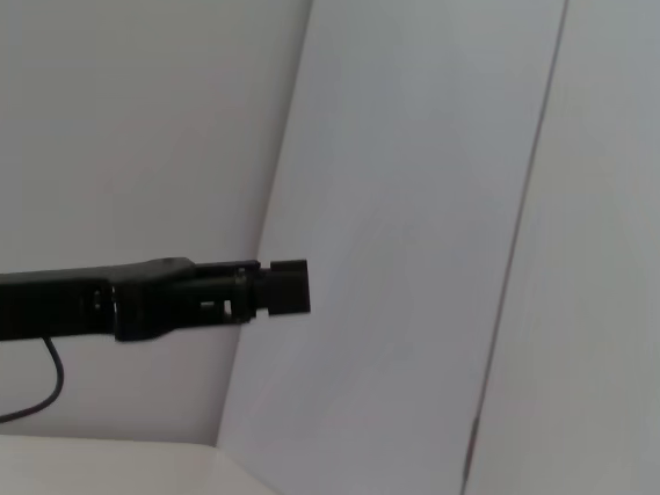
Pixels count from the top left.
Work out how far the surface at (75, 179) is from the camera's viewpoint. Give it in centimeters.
73.6 cm
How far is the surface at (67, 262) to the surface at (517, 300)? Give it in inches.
18.4 in
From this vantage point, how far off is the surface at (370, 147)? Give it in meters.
0.706 m
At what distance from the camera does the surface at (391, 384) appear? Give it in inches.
24.4 in
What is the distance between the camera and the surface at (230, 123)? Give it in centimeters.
83.2 cm
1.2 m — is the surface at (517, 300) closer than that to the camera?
yes
